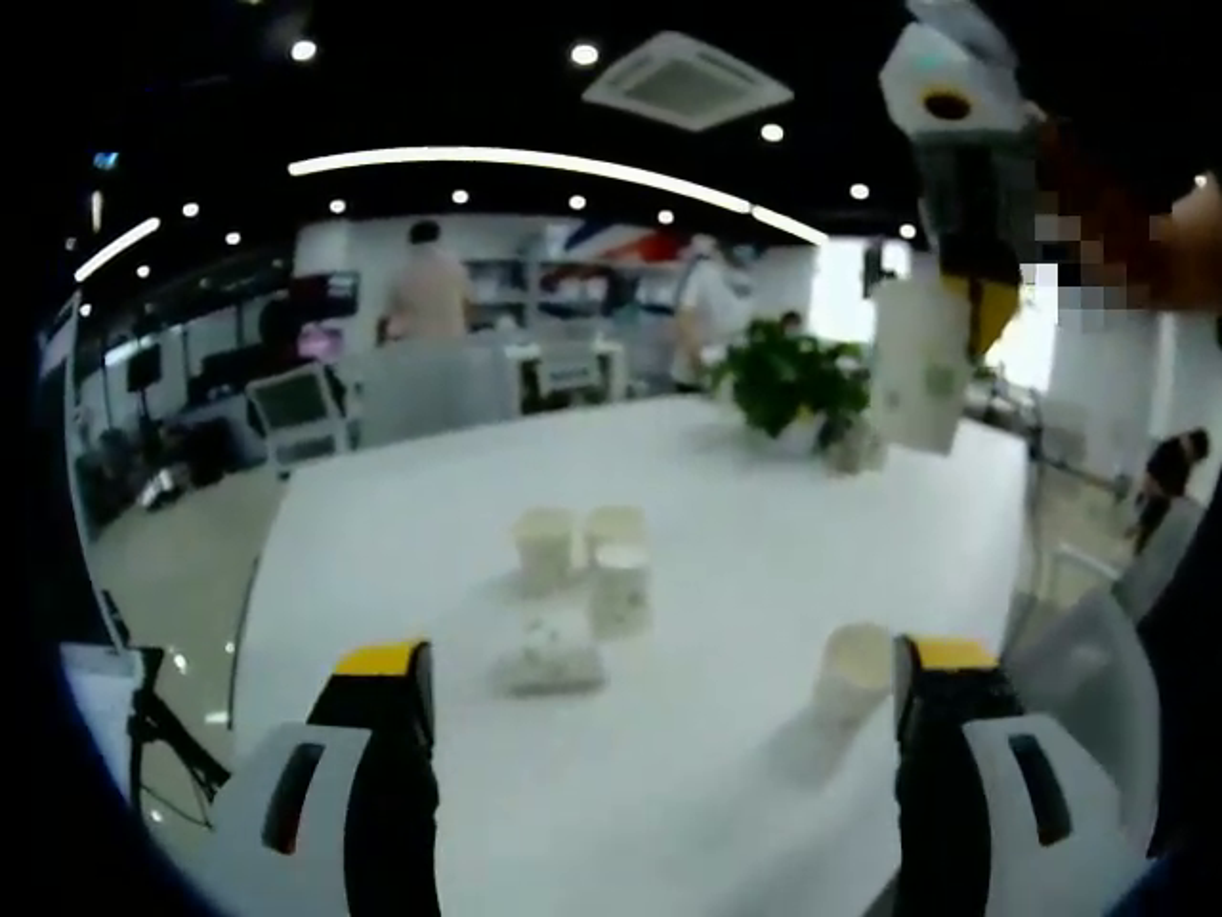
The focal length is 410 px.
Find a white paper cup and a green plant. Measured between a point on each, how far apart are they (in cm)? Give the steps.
White paper cup: at (621, 564), depth ~ 37.0 cm
Green plant: at (787, 377), depth ~ 74.9 cm
Gap in the image plane ~ 39.6 cm
Depth gap = 74.9 - 37.0 = 37.9 cm
Straight-line distance = sqrt(gap in the image plane**2 + depth gap**2) = sqrt(39.6**2 + 37.9**2) = 54.8 cm
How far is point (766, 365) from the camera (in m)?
0.786
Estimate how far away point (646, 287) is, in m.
5.514
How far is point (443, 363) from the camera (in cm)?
100.2
